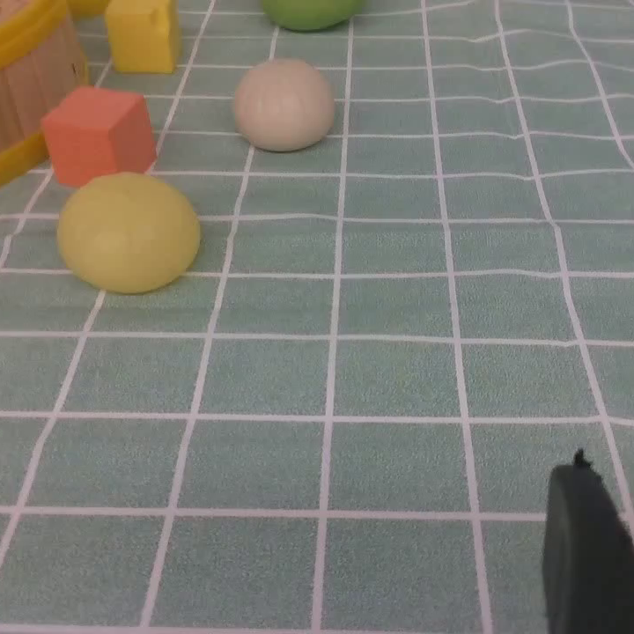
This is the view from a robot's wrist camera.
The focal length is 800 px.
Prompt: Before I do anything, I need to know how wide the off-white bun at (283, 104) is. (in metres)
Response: 0.051 metres

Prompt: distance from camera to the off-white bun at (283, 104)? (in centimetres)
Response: 39.6 centimetres

